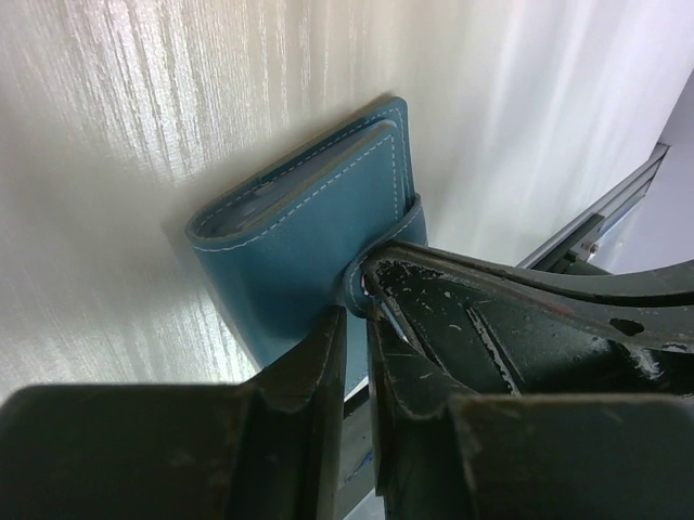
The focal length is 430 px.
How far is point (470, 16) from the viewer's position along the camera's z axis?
0.496 ft

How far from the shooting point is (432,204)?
0.194 metres

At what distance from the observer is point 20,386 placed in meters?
0.098

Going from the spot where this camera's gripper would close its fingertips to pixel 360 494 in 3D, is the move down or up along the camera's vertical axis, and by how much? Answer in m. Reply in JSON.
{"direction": "down", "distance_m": 0.140}

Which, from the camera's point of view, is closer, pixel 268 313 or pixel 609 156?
pixel 268 313

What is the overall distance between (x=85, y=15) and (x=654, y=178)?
2.238ft

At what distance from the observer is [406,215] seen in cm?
15.6

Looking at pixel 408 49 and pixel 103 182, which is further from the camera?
pixel 408 49

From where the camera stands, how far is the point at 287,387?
0.078 metres

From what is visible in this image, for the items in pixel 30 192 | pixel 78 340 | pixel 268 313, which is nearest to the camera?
pixel 30 192

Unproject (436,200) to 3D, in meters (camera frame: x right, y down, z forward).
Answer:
(0.039, -0.028, 0.195)

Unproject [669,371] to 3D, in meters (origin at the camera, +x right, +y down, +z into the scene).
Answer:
(0.095, 0.033, 0.126)

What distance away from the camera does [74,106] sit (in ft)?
0.264

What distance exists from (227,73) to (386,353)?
7.5 cm

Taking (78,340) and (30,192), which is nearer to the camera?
(30,192)

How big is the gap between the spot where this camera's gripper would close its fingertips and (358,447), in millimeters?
148

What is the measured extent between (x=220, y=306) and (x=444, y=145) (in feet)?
0.367

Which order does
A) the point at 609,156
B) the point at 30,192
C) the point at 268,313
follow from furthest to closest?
the point at 609,156, the point at 268,313, the point at 30,192

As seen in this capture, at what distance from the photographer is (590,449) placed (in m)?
0.031

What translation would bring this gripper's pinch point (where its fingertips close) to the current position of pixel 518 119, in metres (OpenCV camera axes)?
(0.084, -0.092, 0.067)

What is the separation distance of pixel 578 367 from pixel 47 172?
0.515ft

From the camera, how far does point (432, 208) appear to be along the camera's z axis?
196 mm

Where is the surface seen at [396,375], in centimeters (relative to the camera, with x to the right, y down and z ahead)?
(0.9, 2.3, 8.4)

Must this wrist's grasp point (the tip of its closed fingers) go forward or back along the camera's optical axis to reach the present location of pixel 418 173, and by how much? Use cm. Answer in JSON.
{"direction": "forward", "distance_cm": 2.5}

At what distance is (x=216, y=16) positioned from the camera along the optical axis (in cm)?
9.1

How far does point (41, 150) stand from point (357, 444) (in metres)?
0.231

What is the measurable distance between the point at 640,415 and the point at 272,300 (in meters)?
0.105
